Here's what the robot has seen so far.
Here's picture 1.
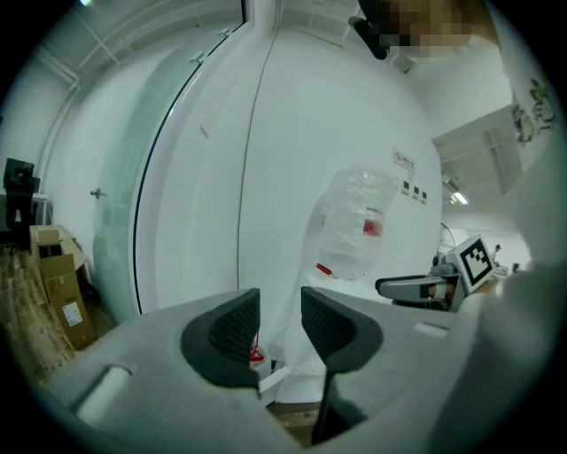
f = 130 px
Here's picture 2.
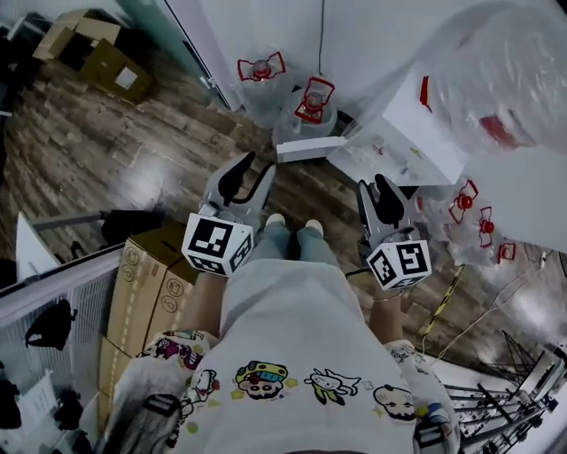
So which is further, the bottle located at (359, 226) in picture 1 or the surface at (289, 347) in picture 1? The surface at (289, 347) in picture 1.
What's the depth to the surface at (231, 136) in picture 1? 60.4 cm.
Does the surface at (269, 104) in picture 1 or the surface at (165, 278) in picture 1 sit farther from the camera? The surface at (269, 104) in picture 1.
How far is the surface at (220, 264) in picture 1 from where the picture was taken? 62.0 cm.
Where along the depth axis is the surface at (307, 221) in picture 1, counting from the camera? 66.6 cm.
